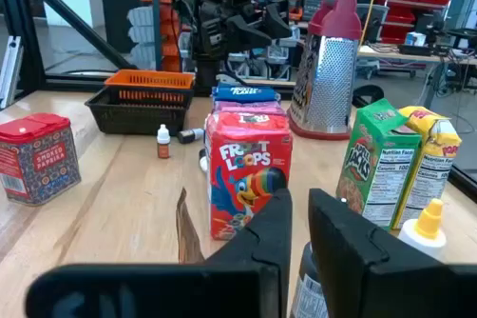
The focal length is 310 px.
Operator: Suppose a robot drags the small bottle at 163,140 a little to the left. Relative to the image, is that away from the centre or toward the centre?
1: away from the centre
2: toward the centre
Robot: 1
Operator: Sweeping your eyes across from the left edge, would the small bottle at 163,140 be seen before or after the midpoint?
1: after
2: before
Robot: 2
